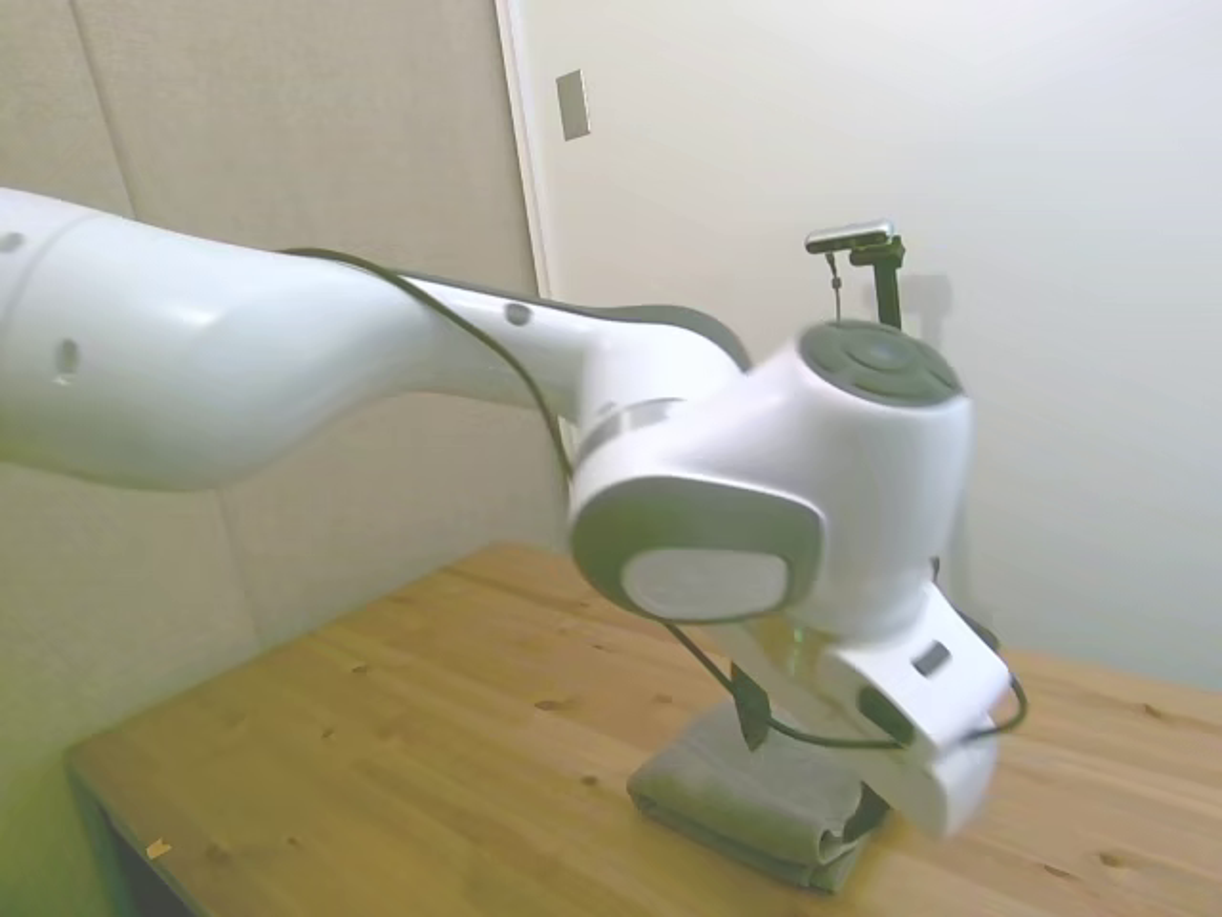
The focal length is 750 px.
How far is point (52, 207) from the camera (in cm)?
29.1
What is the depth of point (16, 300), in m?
0.26
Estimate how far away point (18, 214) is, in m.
0.28
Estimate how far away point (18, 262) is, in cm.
26.6
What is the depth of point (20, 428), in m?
0.27
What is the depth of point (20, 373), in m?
0.26
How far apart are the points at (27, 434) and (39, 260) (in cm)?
6.3
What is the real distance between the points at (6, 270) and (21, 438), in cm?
6.1
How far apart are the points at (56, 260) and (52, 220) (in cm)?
2.4
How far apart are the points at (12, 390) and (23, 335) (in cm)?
2.1
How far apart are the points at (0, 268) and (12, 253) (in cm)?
0.7
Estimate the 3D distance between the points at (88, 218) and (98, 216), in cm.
0.6
